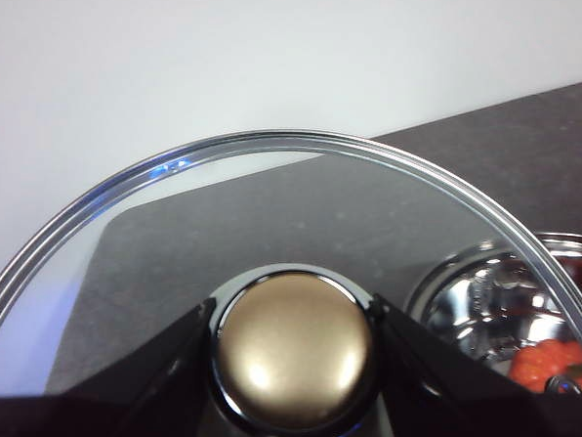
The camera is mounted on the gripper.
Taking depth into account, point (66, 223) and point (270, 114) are 671 millimetres apart.
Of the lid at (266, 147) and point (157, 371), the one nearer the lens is point (157, 371).
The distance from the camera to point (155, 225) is 824 millimetres.
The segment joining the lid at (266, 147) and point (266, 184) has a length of 664 millimetres.
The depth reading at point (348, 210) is 724 millimetres.
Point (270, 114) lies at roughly 798 millimetres from the camera.
